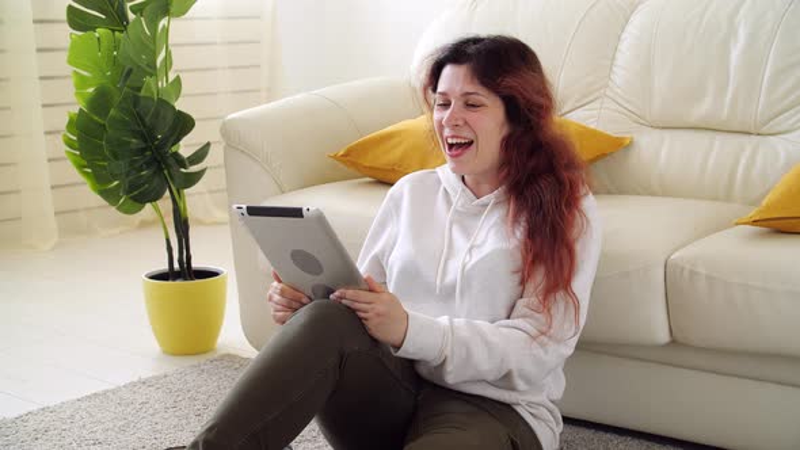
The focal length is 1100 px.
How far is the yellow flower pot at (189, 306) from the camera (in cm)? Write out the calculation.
Endpoints: (193, 267), (193, 355)
True size ≈ 22.3 cm
Size in the image = 355 − 267 = 88 px
Depth = focal length × true size / size in the image = 1100 × 22.3 / 88 = 278.8 cm
